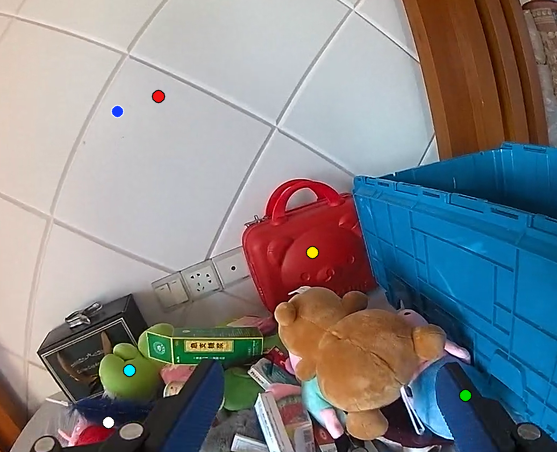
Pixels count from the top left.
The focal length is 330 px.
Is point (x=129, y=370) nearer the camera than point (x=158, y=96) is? Yes.
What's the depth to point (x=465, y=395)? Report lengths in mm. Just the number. 77
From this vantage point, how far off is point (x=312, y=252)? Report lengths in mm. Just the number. 674
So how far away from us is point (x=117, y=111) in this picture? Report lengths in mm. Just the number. 673
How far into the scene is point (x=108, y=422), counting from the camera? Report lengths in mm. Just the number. 462
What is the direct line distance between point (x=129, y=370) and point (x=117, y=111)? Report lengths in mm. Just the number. 557
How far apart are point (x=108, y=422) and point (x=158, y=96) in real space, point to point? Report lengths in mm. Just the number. 681
